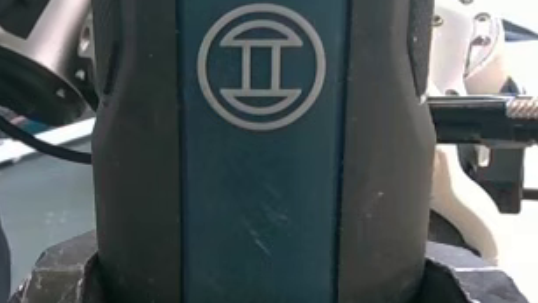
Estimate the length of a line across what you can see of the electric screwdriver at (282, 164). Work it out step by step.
True size ≈ 3.5 cm
Edges: (93, 164), (431, 164)
Apparent size = 431 - 93 = 338 px
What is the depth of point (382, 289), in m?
0.073
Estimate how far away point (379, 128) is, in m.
0.066
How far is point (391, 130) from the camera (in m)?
0.067
